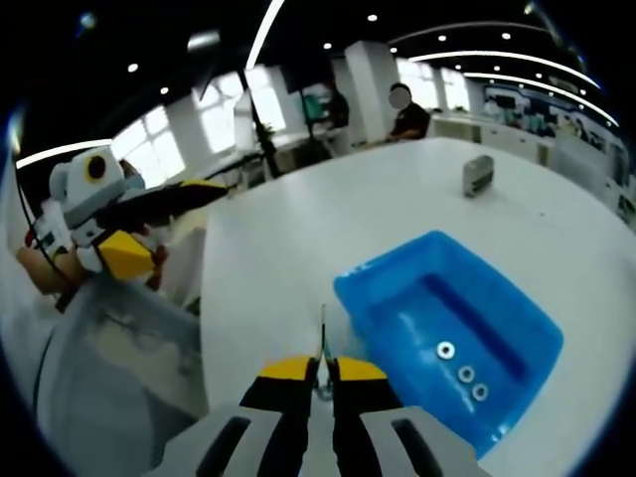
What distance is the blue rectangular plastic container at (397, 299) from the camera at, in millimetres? 198 millimetres
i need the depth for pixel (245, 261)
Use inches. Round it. 13 inches
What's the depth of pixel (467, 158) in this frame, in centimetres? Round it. 53 centimetres
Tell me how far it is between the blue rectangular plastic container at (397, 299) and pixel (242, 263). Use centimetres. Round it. 24 centimetres
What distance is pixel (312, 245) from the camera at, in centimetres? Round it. 31 centimetres
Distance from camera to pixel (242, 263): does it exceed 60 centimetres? no
